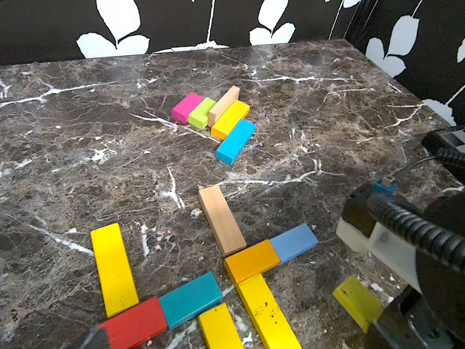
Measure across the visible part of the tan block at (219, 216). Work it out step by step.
Physical size ≈ 9.1 cm
Opposite edges: (206, 187), (236, 252)
Size in pixels = √((236 − 206)² + (252 − 187)²) = 72 px
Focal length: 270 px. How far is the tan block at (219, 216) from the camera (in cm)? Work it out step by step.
Distance = focal length × physical size / size in pixels = 270 × 9.1 / 72 = 34.1 cm
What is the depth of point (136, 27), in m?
0.543
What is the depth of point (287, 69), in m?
0.612
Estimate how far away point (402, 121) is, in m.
0.564
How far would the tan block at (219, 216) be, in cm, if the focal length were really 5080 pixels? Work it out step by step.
Distance = focal length × physical size / size in pixels = 5080 × 9.1 / 72 = 642.1 cm
